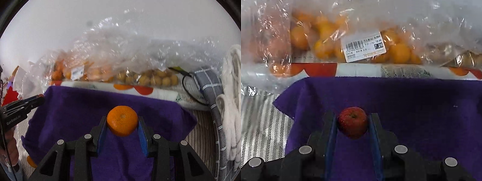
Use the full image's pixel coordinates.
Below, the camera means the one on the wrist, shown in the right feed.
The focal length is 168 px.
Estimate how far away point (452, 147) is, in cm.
16.8
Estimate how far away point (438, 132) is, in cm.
18.1
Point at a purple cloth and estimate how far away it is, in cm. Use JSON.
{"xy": [422, 104], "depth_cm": 19.5}
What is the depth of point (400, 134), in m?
0.177
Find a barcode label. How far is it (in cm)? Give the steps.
Location: (364, 48)
Opposite edges: (342, 50), (383, 40)
Size in the image = sqrt((383 - 342)**2 + (50 - 40)**2) = 42 px
Actual size ~ 5.8 cm
Depth = focal length * actual size / size in the image = 168 * 5.8 / 42 = 23.2 cm
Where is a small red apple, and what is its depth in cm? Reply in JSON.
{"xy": [352, 121], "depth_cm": 11.4}
